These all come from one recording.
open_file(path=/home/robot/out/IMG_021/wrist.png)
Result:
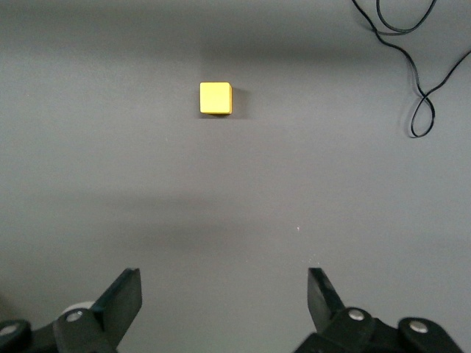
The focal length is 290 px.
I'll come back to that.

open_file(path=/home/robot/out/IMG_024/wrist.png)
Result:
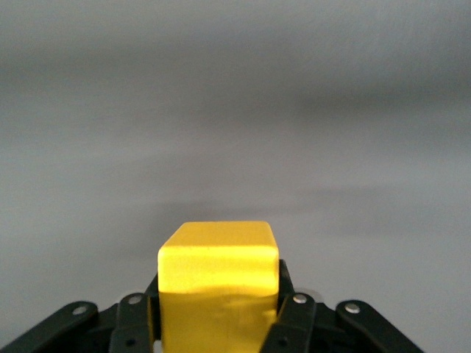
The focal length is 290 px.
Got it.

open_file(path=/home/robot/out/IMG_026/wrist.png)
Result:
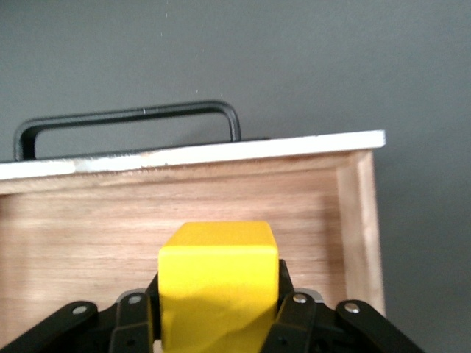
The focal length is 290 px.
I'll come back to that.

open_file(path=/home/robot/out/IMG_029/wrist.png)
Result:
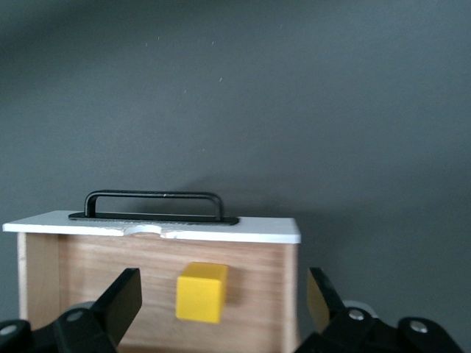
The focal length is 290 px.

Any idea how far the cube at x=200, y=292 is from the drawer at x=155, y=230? ~0.083 m
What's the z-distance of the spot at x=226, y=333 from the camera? ~0.366 m
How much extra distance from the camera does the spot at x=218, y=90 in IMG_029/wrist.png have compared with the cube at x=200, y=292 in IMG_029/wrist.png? ~0.136 m
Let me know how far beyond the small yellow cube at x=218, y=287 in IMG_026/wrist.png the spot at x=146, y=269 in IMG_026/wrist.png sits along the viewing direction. ~0.126 m
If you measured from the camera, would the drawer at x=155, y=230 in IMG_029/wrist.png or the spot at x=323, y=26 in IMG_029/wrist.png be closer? The drawer at x=155, y=230 in IMG_029/wrist.png
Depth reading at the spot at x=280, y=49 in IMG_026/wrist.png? ~0.334 m
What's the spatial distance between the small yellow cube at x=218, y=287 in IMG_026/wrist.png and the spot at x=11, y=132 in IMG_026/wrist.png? ~0.384 m
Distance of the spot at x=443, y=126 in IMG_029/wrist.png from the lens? ~0.420 m
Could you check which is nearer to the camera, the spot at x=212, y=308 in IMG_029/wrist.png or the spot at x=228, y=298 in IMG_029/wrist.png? The spot at x=212, y=308 in IMG_029/wrist.png
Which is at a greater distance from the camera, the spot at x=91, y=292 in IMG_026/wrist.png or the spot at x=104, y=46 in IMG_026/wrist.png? The spot at x=104, y=46 in IMG_026/wrist.png
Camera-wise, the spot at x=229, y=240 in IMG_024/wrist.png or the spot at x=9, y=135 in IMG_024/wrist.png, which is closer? The spot at x=229, y=240 in IMG_024/wrist.png
